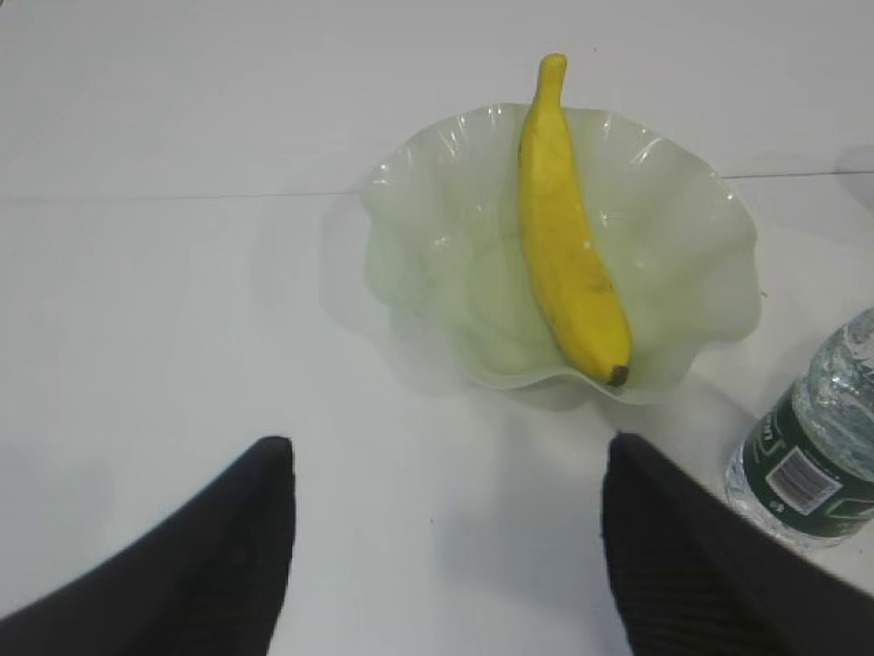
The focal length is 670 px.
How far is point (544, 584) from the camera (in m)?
0.30
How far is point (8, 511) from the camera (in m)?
0.32
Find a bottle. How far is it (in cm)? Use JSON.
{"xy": [820, 444], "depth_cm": 25.6}
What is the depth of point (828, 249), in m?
0.44
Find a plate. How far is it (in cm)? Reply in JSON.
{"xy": [683, 272], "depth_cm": 39.2}
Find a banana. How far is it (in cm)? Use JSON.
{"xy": [566, 246], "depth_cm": 38.5}
